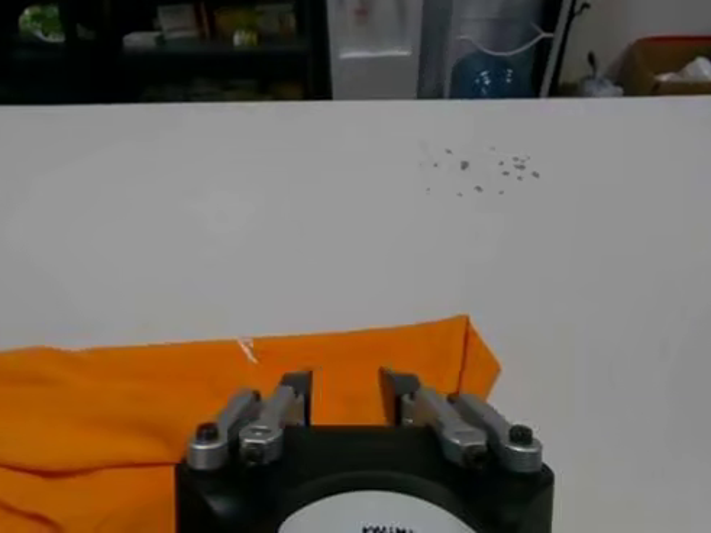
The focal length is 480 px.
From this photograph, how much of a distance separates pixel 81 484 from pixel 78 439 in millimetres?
30

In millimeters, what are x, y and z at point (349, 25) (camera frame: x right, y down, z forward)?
(-21, -775, 1525)

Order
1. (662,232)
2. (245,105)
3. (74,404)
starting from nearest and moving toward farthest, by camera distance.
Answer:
1. (74,404)
2. (662,232)
3. (245,105)

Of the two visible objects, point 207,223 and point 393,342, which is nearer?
point 393,342

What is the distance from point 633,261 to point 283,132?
0.385 meters

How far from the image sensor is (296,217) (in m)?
0.446

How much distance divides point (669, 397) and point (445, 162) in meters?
0.292

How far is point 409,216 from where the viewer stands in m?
0.443

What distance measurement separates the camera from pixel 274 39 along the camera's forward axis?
5.562ft

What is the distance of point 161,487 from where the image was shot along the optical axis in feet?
0.872

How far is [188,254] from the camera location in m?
0.415

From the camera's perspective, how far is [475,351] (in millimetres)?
331

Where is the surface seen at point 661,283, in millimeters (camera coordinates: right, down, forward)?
(235, 13, 379)

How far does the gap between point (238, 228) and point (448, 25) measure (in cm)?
158.7

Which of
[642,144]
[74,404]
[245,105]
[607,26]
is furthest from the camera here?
[607,26]

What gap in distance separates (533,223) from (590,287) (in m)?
0.080

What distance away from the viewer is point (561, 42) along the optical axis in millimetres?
1745

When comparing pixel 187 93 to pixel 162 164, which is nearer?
pixel 162 164

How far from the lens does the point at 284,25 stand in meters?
1.729

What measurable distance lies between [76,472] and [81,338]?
11.2cm

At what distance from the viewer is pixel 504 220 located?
1.431 ft

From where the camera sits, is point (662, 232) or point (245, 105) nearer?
point (662, 232)

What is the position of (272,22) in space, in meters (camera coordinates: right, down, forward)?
(-0.306, -0.896, 1.723)
